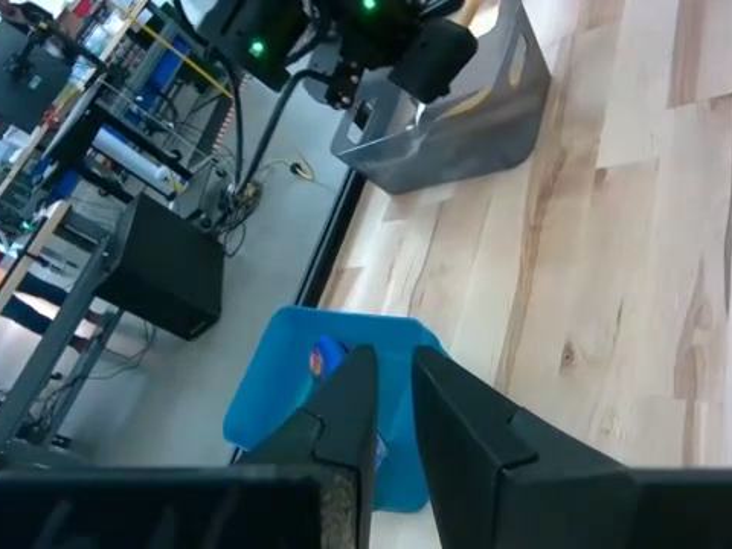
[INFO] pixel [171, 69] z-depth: 4.08 meters
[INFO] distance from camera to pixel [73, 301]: 2.37 meters
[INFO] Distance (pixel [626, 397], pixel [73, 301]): 2.62 meters
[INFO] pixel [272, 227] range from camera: 2.66 meters
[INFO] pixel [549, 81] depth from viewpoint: 0.46 meters
